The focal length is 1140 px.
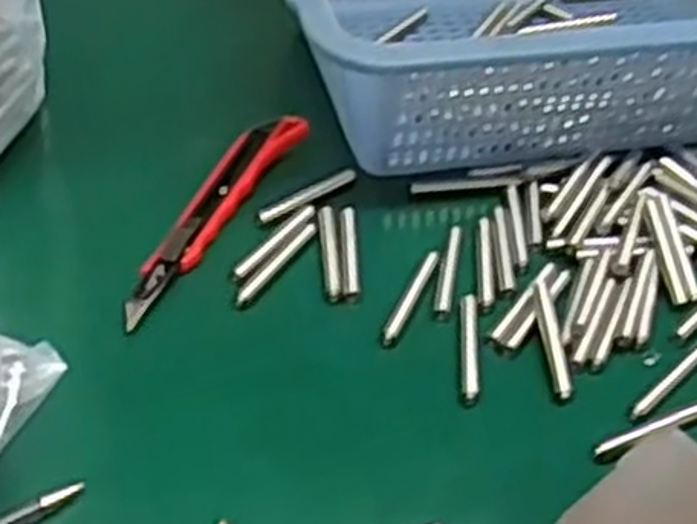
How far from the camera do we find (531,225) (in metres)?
0.54

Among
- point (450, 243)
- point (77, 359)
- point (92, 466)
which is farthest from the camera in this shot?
point (450, 243)

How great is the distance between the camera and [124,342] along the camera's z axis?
478 millimetres

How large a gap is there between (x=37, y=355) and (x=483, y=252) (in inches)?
7.90

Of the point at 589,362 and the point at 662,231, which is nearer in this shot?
the point at 589,362

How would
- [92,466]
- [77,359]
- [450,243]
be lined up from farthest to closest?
[450,243] → [77,359] → [92,466]

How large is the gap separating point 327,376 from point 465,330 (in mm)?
64

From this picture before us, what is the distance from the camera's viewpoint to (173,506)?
416 mm

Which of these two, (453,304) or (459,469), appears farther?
(453,304)

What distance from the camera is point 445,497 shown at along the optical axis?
16.73 inches

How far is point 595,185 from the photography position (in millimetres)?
551

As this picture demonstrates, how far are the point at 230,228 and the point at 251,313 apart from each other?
51mm

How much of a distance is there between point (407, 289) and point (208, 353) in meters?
0.09

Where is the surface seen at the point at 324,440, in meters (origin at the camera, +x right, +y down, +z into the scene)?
(-0.009, 0.070, 0.445)

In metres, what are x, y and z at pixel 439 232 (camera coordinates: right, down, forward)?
(0.043, -0.014, 0.531)

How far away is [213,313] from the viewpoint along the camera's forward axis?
49.3cm

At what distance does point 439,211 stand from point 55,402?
0.660 feet

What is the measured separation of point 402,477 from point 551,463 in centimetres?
5.9

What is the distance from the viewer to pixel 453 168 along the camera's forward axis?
57.2 centimetres

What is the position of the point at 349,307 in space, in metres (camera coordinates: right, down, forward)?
(0.000, 0.020, 0.496)

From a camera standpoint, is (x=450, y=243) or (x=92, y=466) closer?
(x=92, y=466)

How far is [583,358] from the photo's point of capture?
0.47 m

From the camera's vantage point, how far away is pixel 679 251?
20.66 inches
